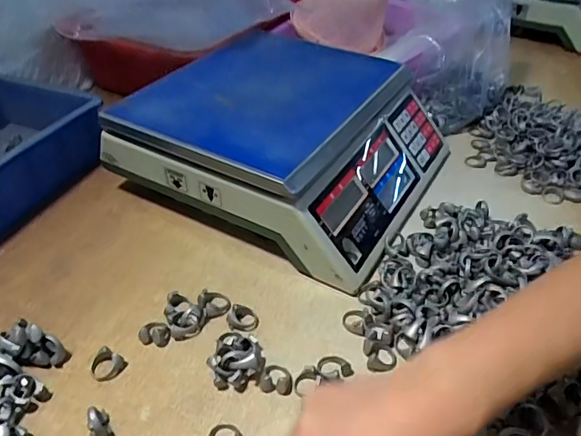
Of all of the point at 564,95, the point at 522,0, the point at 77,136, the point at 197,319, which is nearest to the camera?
the point at 197,319

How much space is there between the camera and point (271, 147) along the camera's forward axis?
0.447 metres

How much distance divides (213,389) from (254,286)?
10.6 cm

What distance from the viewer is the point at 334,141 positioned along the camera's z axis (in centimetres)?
46.3

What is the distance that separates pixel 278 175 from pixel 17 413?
26.2cm

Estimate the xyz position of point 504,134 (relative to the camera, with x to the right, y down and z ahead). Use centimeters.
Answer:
(27.9, -11.0, 64.4)

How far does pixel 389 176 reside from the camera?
1.718ft

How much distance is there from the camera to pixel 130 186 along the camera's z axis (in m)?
0.551

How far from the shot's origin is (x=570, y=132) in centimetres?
63.1

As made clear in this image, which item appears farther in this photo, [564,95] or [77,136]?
[564,95]

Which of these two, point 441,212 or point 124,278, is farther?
point 441,212

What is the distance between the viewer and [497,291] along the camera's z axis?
1.399 ft

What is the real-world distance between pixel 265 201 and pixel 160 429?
0.197 metres

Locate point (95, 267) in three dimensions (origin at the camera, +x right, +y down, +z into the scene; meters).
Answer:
(-0.183, 0.046, 0.463)

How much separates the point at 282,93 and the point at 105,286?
0.274 meters

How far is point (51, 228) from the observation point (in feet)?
1.685

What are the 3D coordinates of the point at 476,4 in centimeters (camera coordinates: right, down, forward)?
(24.4, -27.9, 64.6)

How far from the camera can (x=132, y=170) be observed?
1.675 feet

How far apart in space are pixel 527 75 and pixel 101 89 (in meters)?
0.671

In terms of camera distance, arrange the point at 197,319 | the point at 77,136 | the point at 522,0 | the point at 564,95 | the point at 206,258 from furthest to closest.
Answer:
1. the point at 522,0
2. the point at 564,95
3. the point at 77,136
4. the point at 206,258
5. the point at 197,319

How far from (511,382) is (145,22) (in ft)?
1.827

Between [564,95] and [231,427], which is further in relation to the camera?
[564,95]

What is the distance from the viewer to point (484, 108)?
27.21 inches
